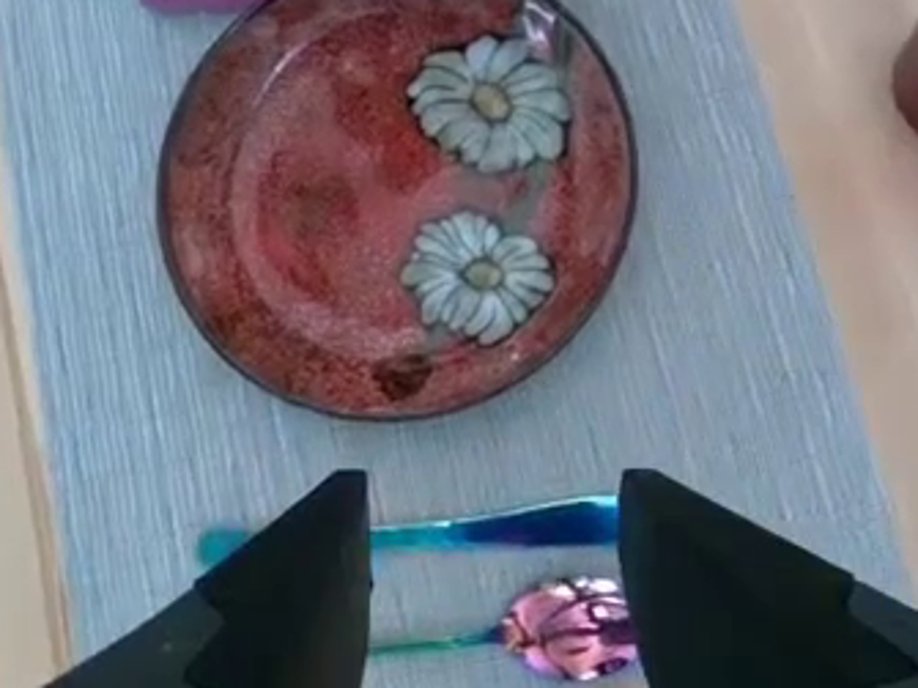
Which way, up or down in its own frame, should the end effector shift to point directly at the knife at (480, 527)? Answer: down
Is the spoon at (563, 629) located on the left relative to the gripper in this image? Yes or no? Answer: no
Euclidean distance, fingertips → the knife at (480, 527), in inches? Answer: 11.1 inches
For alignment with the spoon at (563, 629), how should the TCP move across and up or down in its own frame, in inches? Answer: right by 2.0 inches, down by 7.0 inches
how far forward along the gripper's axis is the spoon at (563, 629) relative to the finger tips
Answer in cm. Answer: 21.1 centimetres
